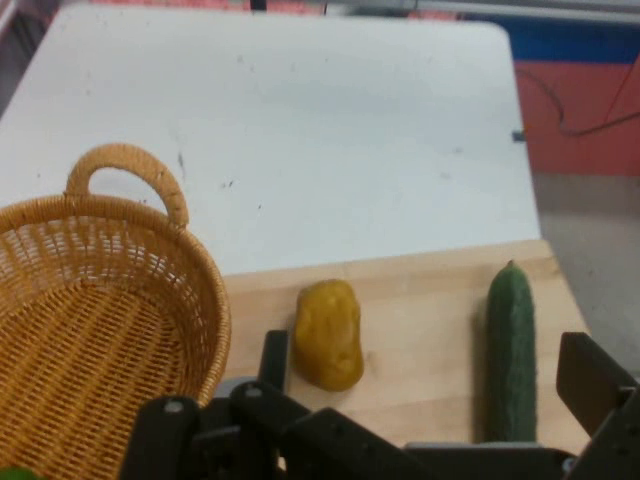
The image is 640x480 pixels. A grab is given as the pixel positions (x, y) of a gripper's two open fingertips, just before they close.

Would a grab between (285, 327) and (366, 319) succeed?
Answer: Yes

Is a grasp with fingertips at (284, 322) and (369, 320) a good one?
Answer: Yes

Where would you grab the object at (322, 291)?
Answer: [[279, 342], [372, 338]]

